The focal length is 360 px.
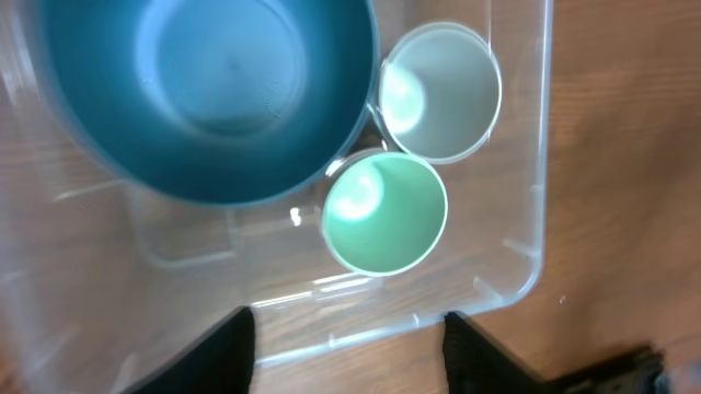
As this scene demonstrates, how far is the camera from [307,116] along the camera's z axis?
25.9 centimetres

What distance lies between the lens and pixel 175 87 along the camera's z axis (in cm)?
24.3

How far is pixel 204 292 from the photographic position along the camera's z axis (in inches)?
12.01

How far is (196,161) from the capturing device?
0.236 meters

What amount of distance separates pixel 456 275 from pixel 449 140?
0.177 m

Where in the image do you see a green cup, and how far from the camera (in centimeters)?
[385, 213], 30.5 centimeters

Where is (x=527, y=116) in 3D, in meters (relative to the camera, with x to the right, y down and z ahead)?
(0.175, -0.081, 0.353)

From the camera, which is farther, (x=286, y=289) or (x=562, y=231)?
(x=562, y=231)

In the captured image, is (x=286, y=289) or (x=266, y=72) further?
(x=286, y=289)

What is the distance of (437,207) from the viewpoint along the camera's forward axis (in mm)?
265

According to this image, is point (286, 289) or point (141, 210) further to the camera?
point (286, 289)

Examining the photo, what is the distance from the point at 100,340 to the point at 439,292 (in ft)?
1.019

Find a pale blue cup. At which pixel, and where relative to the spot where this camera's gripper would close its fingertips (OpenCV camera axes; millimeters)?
[438, 93], offset (66, -113, 173)

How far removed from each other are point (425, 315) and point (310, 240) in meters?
0.152

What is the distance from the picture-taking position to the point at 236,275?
30.9 centimetres

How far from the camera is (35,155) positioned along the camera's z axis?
252 millimetres

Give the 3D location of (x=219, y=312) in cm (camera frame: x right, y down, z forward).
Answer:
(-11.7, 10.1, 31.3)

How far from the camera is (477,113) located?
234mm

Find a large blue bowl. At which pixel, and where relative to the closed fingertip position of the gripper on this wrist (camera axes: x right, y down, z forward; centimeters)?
[208, 93], offset (-10.0, -10.8, 15.6)

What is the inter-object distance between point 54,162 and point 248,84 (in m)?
0.152
